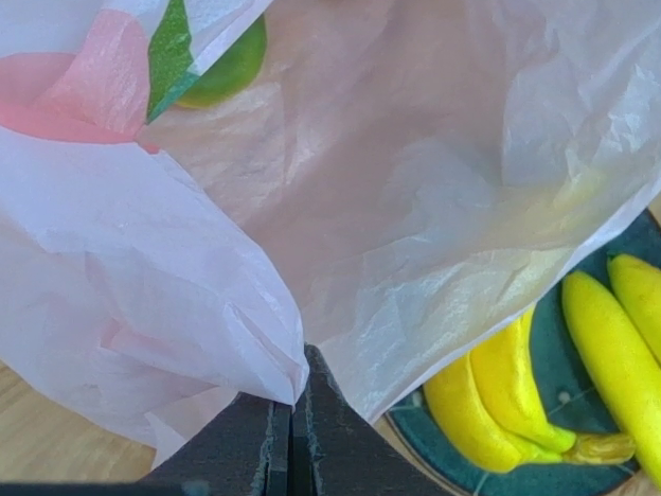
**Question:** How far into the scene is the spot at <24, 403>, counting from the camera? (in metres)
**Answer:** 0.34 metres

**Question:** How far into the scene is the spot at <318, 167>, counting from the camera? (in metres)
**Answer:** 0.38 metres

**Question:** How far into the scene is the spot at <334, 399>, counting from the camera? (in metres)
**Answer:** 0.11 metres

